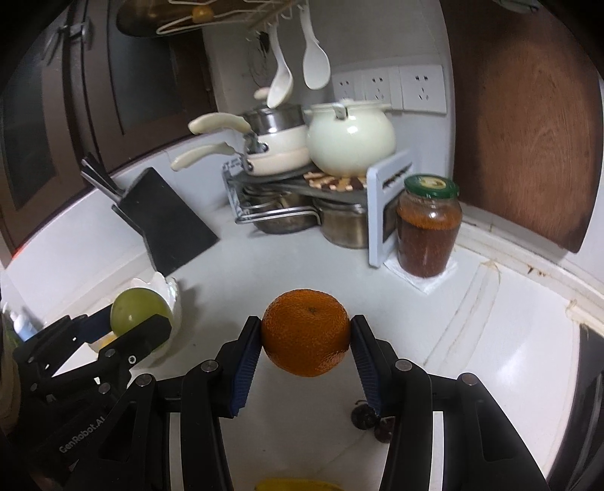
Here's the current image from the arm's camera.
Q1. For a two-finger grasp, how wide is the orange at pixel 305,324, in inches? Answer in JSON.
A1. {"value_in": 1.7}

